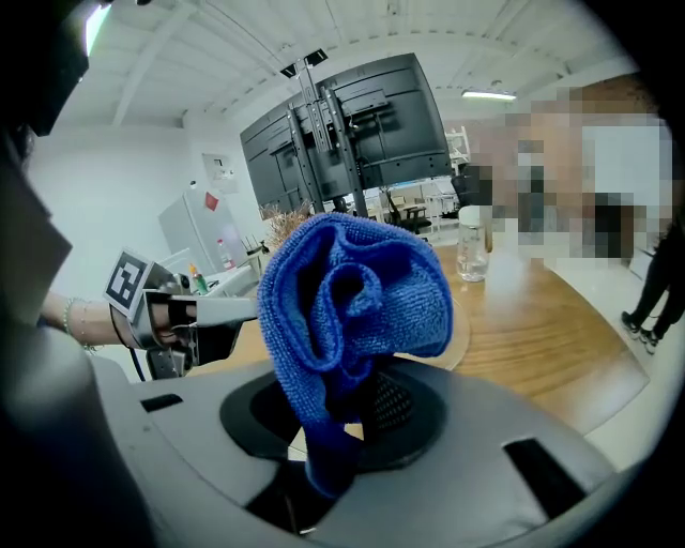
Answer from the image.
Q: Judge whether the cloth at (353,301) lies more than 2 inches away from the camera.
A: Yes
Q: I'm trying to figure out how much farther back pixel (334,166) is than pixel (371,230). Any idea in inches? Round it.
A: Approx. 26 inches
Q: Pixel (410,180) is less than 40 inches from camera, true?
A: Yes
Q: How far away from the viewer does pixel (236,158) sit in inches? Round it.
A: Approx. 76 inches
